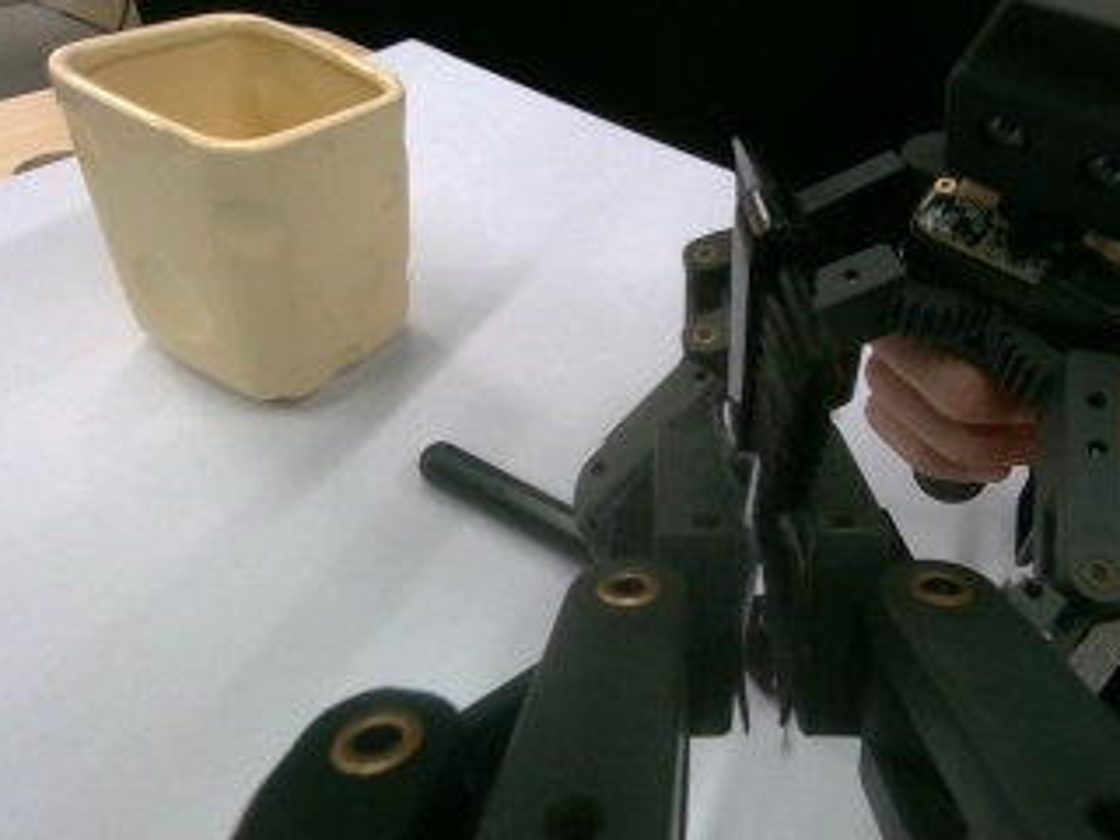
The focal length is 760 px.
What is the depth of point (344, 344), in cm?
28.9
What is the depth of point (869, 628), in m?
0.072
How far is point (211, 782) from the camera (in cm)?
19.7
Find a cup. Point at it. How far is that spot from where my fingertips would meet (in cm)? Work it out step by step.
Where the fingertips would meet: pixel (733, 471), depth: about 11.4 cm
Cup: pixel (232, 117), depth: about 28.4 cm
Forward = object depth - fingertip depth = 28.4 - 11.4 = 17.0 cm
Right of the fingertips: about -17.4 cm
Down from the fingertips: about -12.2 cm
Straight-line distance = sqrt(forward^2 + right^2 + down^2) = sqrt(17.0^2 + (-17.4)^2 + (-12.2)^2) = 27.2 cm
